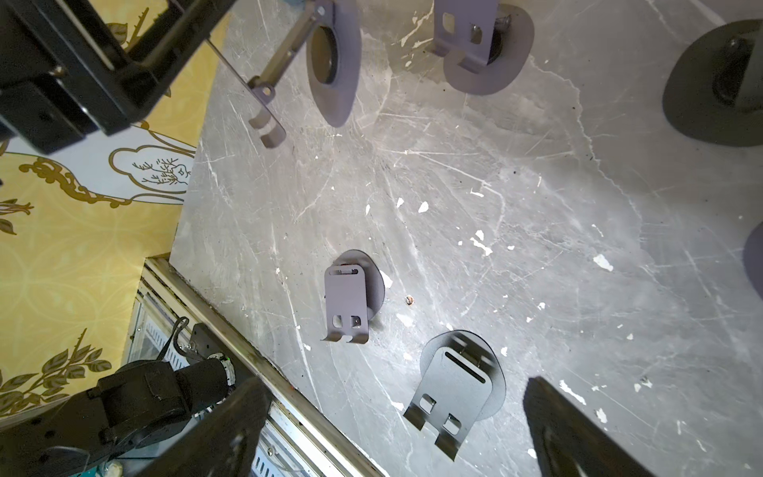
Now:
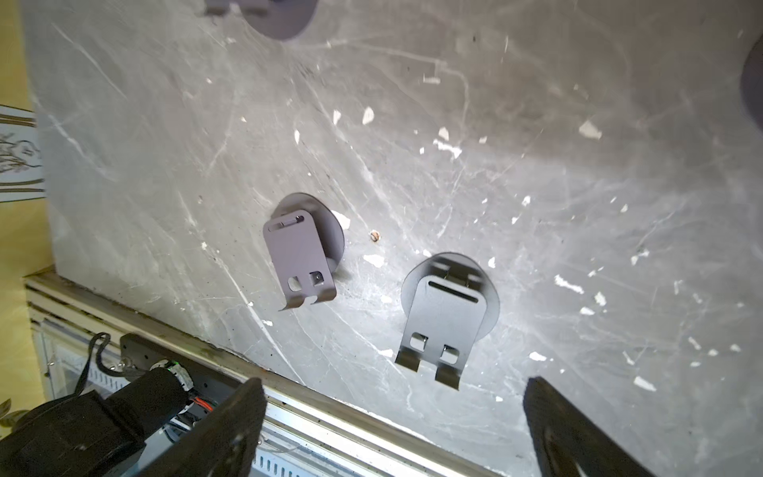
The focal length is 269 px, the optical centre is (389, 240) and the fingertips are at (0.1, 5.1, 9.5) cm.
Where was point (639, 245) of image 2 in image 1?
[643, 375]
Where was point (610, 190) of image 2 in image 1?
[617, 317]
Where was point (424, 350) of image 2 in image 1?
[431, 413]
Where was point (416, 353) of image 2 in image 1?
[423, 414]
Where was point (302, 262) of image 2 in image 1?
[347, 305]
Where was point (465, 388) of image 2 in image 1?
[462, 463]
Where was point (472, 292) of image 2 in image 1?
[481, 372]
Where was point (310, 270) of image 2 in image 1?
[352, 314]
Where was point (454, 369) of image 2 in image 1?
[454, 440]
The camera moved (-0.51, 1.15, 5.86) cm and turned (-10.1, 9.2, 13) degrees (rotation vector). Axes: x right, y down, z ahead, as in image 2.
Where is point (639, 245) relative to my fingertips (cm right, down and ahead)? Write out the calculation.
Same point in image 1: (643, 375)
Lens distortion: small
Without the rotation = (643, 375) rotated by (10.1, -9.2, -13) degrees = (577, 263)
Disparity in x = 577 - 639 = -62 px
Pixels from centre = 577 - 389 = 188 px
Depth = (focal length * move right - pixels from centre * move ahead) / disparity = (269 * (-0.51) - 188 * 5.86) / (-62) = (-137.19 - 1101.68) / (-62) = -1238.87 / (-62) = 20.0 cm
Right of the camera = (x - centre x) * depth / focal length = (639 - 389) * 20.0 / 269 = 18.6 cm
Down from the camera = (y - centre y) * depth / focal length = (245 - 240) * 20.0 / 269 = 0.4 cm
From the fingertips = (right, down, depth) - fingertips = (18.6, 0.4, 20.0) - (0.1, 5.1, 9.5) = (18.5, -4.7, 10.5) cm
Between the fingers? no
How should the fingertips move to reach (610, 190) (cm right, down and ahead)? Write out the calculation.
Same point in image 1: (617, 317)
Lens distortion: small
Without the rotation = (617, 317) rotated by (10.1, -9.2, -13) degrees = (553, 221)
Disparity in x = 553 - 610 = -57 px
Pixels from centre = 553 - 389 = 164 px
Depth = (focal length * move right - pixels from centre * move ahead) / disparity = (269 * (-0.51) - 164 * 5.86) / (-57) = (-137.19 - 961.04) / (-57) = -1098.23 / (-57) = 19.3 cm
Right of the camera: about 15.9 cm
Down from the camera: about -3.4 cm
From the fingertips = (right, down, depth) - fingertips = (15.9, -3.4, 19.3) - (0.1, 5.1, 9.5) = (15.8, -8.5, 9.8) cm
Between the fingers? no
